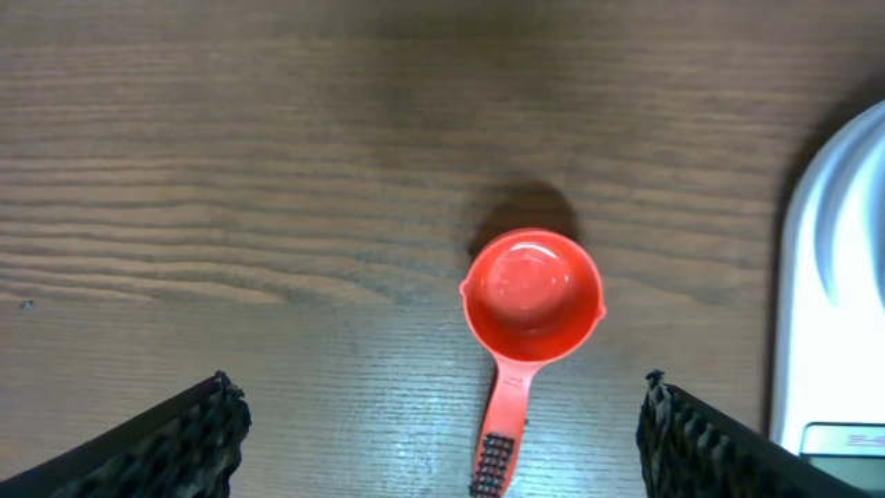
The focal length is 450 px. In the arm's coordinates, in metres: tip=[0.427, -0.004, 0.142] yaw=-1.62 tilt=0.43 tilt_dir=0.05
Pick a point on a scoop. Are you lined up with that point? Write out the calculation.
Scoop: pixel (533, 282)
Spot straight below the gripper: (457, 304)
Gap right in the image ~ 0.039 m
Gap up in the image ~ 0.014 m
Image right, in the arm's axes = (cos(yaw), sin(yaw)) = (cos(-1.62), sin(-1.62)) = (-0.049, -0.999)
Image up, in the arm's axes = (-sin(yaw), cos(yaw)) = (0.999, -0.049)
Move = gap right * image right + gap up * image up = 0.039 * (-0.049, -0.999) + 0.014 * (0.999, -0.049) = (0.012, -0.040) m
New position = tip + move = (0.427, -0.004) + (0.012, -0.040) = (0.439, -0.044) m
Distance to move = sqrt(0.012**2 + (-0.040)**2) = 0.042 m
Lined up (within 0.02 m)? 0.042 >= 0.02, so no
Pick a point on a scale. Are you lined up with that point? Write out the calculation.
Scale: pixel (827, 400)
Spot straight below the gripper: (457, 304)
Gap right in the image ~ 0.179 m
Gap up in the image ~ -0.039 m
Image right, in the arm's axes = (cos(yaw), sin(yaw)) = (cos(-1.62), sin(-1.62)) = (-0.049, -0.999)
Image up, in the arm's axes = (-sin(yaw), cos(yaw)) = (0.999, -0.049)
Move = gap right * image right + gap up * image up = 0.179 * (-0.049, -0.999) + (-0.039) * (0.999, -0.049) = (-0.048, -0.177) m
New position = tip + move = (0.427, -0.004) + (-0.048, -0.177) = (0.379, -0.181) m
Distance to move = sqrt((-0.048)**2 + (-0.177)**2) = 0.183 m
Lined up (within 0.02 m)? 0.183 >= 0.02, so no
